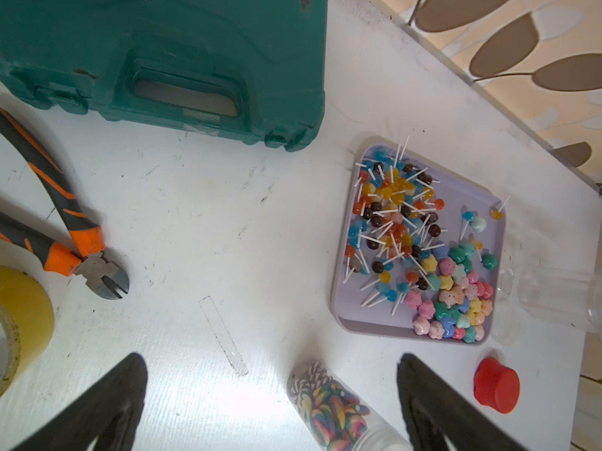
### Which side, right or left, should the arm veer to deliberately nudge the yellow tape roll?
left

### Which way must the camera pan, right or left, for the yellow tape roll to leave the frame without ever passing the middle?
right

### If you push the teal tool case near (147, 66) toward the centre of the photo, on which side of it are you, left or right?
left

